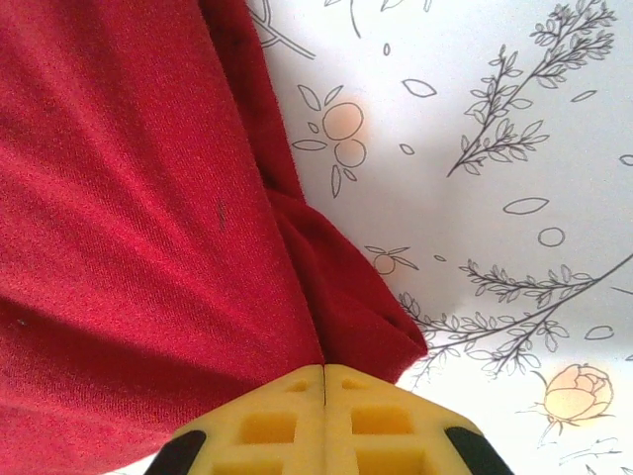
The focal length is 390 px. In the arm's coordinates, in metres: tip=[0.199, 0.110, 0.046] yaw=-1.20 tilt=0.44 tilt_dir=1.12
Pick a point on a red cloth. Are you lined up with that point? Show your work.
Red cloth: pixel (172, 272)
Going straight down, the gripper lands at: (346, 347)
Offset right in the picture ≈ -0.058 m
Offset up in the picture ≈ 0.020 m
Picture right, in the arm's axes = (cos(yaw), sin(yaw)) = (cos(-1.20), sin(-1.20)) = (0.362, -0.932)
Picture up, in the arm's axes = (-sin(yaw), cos(yaw)) = (0.932, 0.362)
Move = offset right × picture right + offset up × picture up = -0.058 × (0.362, -0.932) + 0.020 × (0.932, 0.362) = (-0.002, 0.061) m
Goal = tip + move = (0.199, 0.110) + (-0.002, 0.061) = (0.197, 0.171) m
Distance to move = √((-0.002)² + 0.061²) = 0.061 m
Lined up (within 0.02 m)? 0.061 ≥ 0.02, so no
